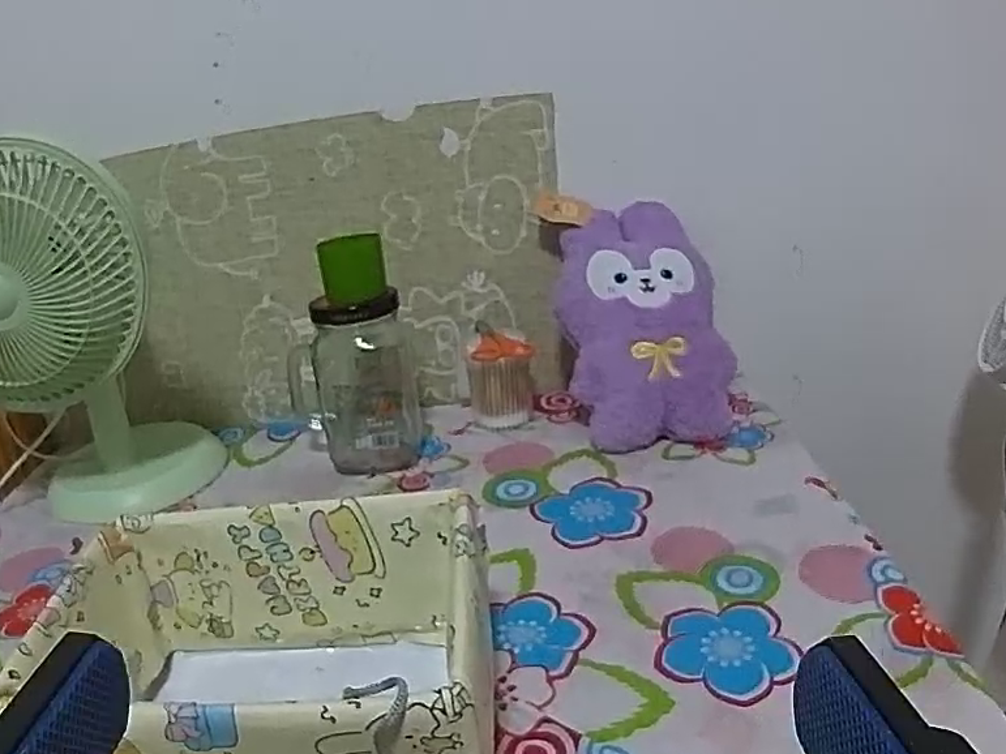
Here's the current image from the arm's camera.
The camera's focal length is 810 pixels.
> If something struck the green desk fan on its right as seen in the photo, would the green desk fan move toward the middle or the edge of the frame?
the edge
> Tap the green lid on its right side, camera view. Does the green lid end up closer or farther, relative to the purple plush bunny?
farther
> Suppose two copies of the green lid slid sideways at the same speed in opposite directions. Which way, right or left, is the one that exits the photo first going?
left
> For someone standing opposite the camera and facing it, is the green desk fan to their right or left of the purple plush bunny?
right
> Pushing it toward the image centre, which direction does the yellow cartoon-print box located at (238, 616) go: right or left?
right
